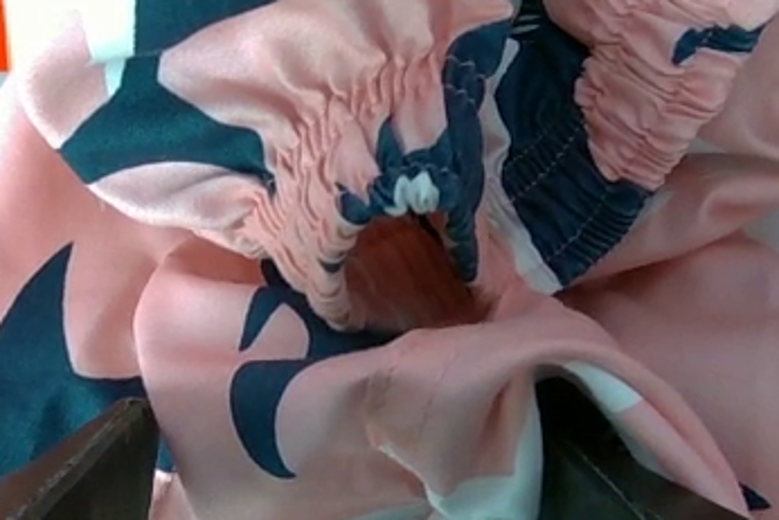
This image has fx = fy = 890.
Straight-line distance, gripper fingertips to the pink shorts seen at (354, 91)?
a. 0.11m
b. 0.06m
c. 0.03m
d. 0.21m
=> b. 0.06m
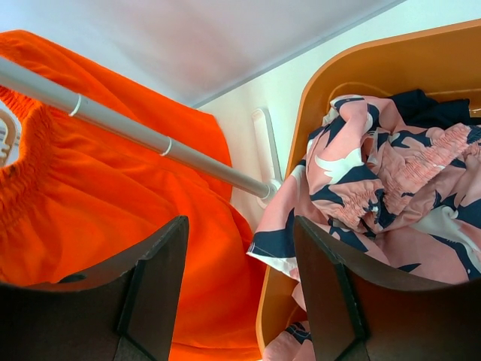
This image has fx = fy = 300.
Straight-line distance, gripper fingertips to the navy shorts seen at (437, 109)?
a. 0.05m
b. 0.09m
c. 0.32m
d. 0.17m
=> c. 0.32m
